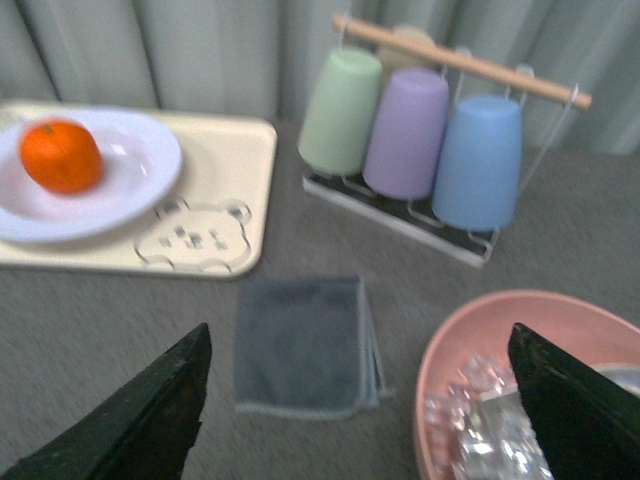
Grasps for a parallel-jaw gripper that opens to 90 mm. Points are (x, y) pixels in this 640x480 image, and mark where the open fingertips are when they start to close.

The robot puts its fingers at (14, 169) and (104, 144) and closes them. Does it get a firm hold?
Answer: Yes

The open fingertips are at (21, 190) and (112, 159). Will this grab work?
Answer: No

